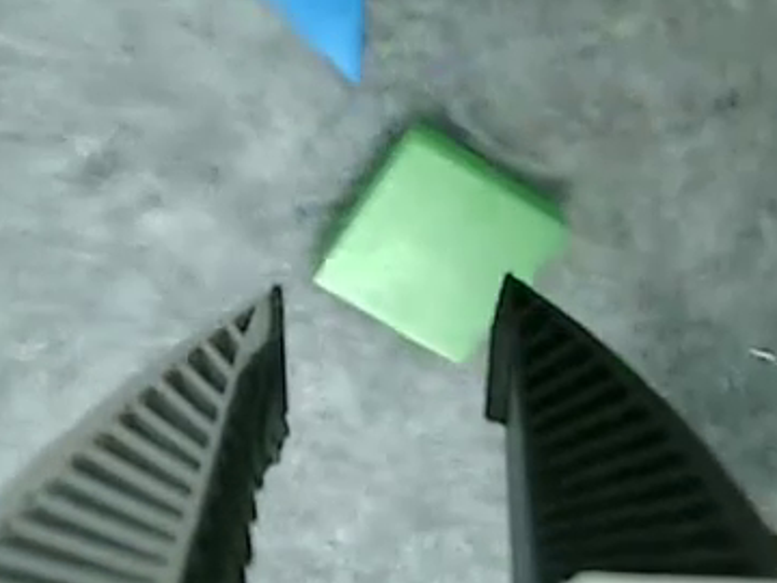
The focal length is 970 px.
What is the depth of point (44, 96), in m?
0.185
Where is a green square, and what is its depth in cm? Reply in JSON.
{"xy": [434, 232], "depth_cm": 18.2}
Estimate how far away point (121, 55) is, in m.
0.182
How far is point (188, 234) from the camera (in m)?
0.193
